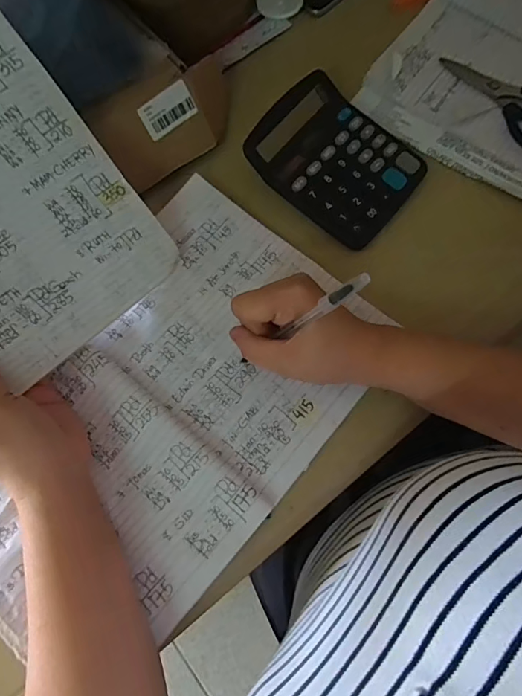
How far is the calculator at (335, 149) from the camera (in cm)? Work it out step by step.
Opposite edges: (271, 107), (394, 216)
True size: about 15.1 cm
Size in the image = sqrt((394 - 271)^2 + (216 - 107)^2) = 164 px
Focal length: about 450 px
Depth = focal length * true size / size in the image = 450 * 15.1 / 164 = 41.4 cm
